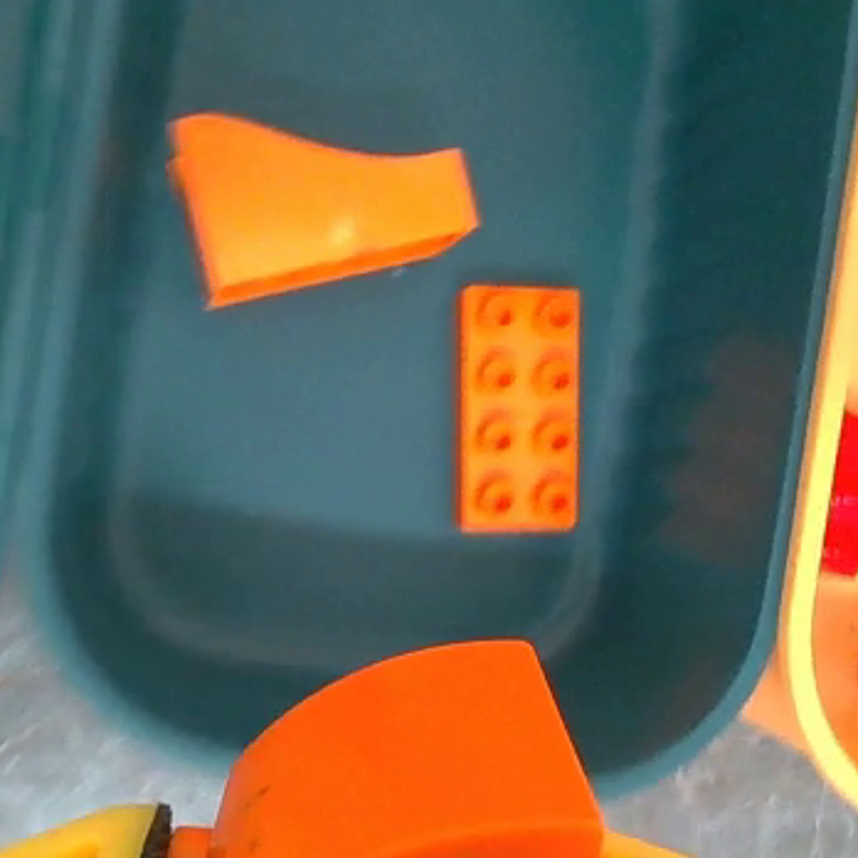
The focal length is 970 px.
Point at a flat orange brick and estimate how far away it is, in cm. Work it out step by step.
Position in the image: (521, 405)
Edges: (517, 287), (517, 531)
Size in the image = 531 − 287 = 244 px
Real size ≈ 6.5 cm
Distance from the camera = focal length × real size / size in the image = 970 × 6.5 / 244 = 25.8 cm
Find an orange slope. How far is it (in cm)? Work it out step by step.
Position in the image: (321, 208)
Edges: (188, 215), (460, 152)
Size in the image = √((460 − 188)² + (215 − 152)²) = 279 px
Real size ≈ 6.5 cm
Distance from the camera = focal length × real size / size in the image = 970 × 6.5 / 279 = 22.6 cm
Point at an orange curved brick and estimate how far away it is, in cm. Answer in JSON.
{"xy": [393, 827], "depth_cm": 6.6}
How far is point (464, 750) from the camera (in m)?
0.07
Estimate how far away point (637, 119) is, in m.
0.27
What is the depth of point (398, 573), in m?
0.26
